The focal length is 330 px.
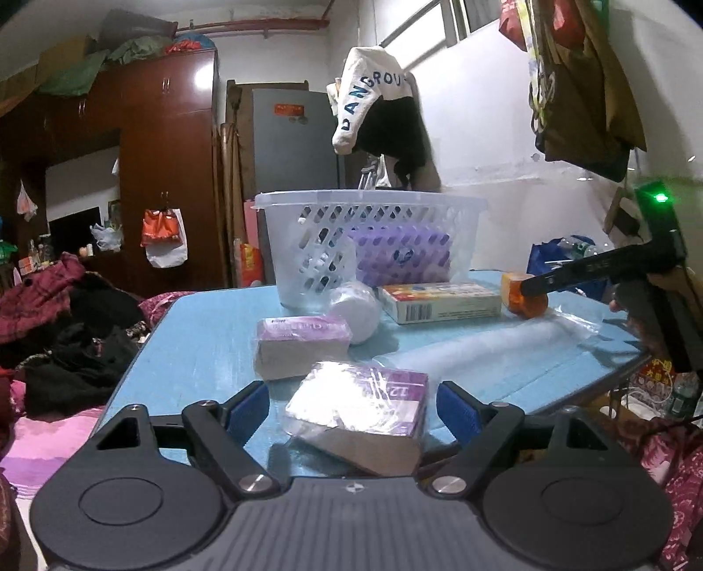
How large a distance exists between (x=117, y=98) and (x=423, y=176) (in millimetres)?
2429

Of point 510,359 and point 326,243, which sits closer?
point 510,359

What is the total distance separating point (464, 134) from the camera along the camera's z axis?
1.173 m

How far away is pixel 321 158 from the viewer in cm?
270.1

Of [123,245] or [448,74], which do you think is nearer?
[448,74]

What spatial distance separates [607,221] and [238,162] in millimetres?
2757

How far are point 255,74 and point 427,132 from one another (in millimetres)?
2158

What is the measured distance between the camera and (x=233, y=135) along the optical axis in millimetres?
2481

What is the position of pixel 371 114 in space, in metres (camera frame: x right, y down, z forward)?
(0.091, -0.895, 1.294)

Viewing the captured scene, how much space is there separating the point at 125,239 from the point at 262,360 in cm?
257.4

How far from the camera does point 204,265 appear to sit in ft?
7.598

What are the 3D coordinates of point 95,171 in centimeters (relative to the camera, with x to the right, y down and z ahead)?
(-237.8, -129.5, 212.9)

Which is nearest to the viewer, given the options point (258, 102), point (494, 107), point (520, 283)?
point (520, 283)

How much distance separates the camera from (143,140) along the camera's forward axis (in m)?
1.876

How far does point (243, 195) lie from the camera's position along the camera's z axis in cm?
263.2

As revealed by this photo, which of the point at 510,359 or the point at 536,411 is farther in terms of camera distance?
the point at 510,359

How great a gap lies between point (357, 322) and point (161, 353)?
0.567ft

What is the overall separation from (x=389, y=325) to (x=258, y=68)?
3.289 metres

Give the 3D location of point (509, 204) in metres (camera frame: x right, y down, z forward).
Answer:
(0.565, -0.387, 1.038)

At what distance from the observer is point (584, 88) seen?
46.6 centimetres

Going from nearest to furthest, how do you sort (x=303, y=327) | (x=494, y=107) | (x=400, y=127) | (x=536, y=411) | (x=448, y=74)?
(x=536, y=411) < (x=303, y=327) < (x=494, y=107) < (x=448, y=74) < (x=400, y=127)

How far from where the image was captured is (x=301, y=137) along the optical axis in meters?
2.573

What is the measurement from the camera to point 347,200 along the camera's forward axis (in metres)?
0.324
